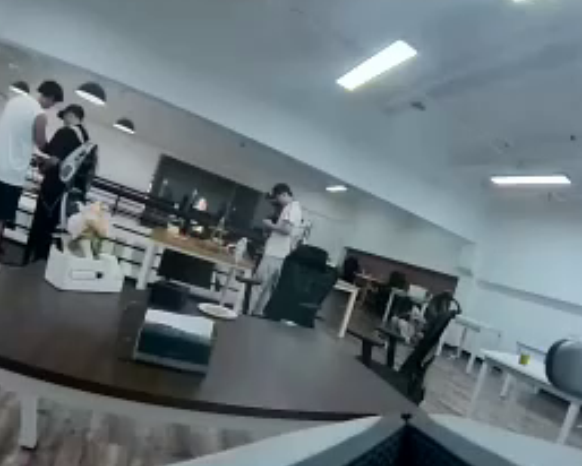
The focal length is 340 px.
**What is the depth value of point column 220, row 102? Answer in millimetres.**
Somewhere near 4235 millimetres.

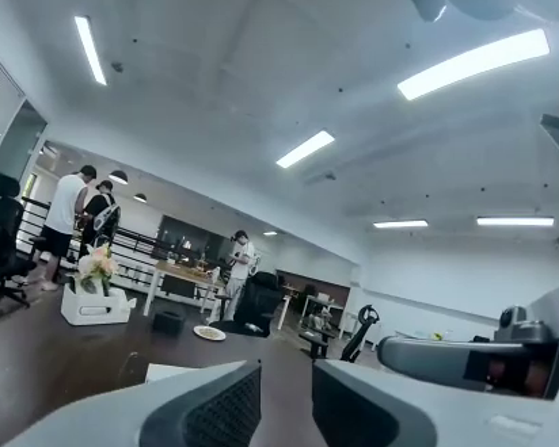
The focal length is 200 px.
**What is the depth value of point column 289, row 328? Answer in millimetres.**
Somewhere near 4247 millimetres.

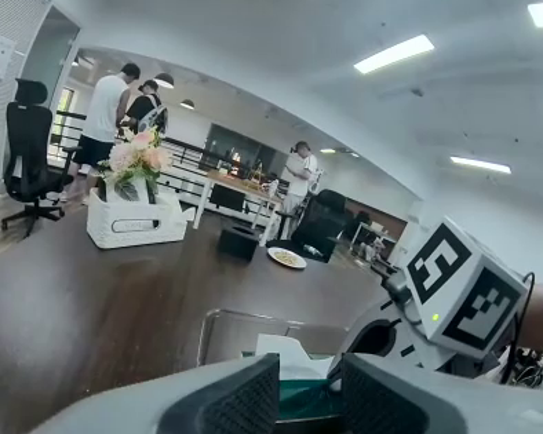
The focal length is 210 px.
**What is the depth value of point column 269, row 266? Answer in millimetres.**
Somewhere near 652 millimetres.

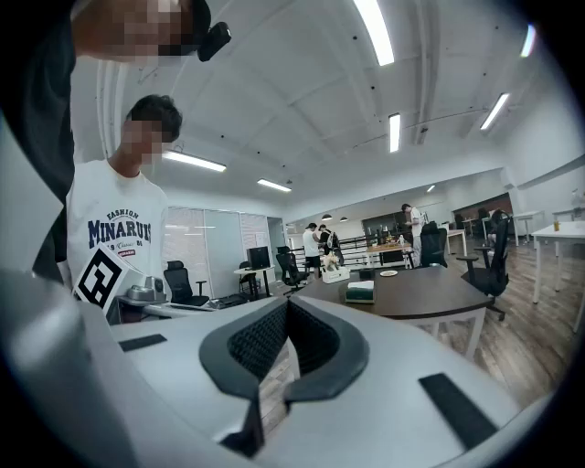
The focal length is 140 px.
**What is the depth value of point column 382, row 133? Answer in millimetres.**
Somewhere near 2820 millimetres.

